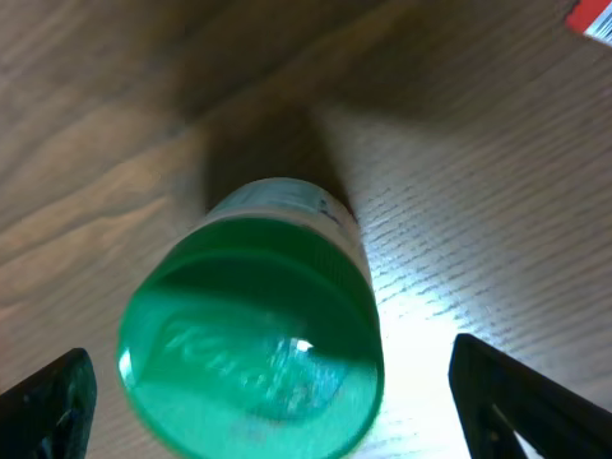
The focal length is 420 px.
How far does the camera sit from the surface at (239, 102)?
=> Looks like 16.2 cm.
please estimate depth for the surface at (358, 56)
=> Its depth is about 15.5 cm.
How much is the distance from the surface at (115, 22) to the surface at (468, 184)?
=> About 15.2 cm.
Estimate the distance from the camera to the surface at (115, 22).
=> The depth is 15.6 cm.
